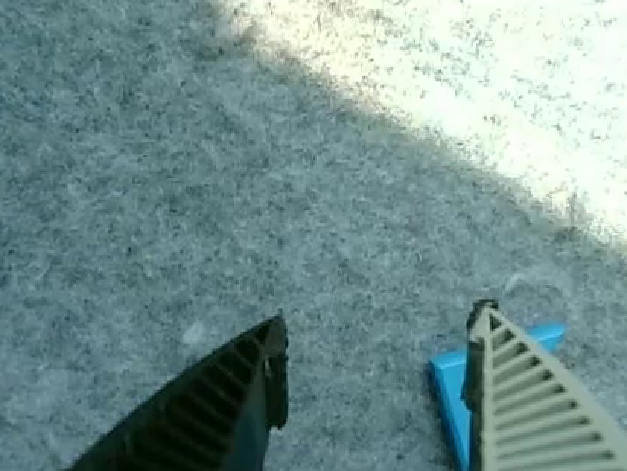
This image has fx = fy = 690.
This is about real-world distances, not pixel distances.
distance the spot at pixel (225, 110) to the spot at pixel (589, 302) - 11 centimeters
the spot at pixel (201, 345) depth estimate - 17 centimeters
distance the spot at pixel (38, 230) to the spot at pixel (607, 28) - 15 centimeters
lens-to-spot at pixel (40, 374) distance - 17 centimeters
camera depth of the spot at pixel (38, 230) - 17 centimeters
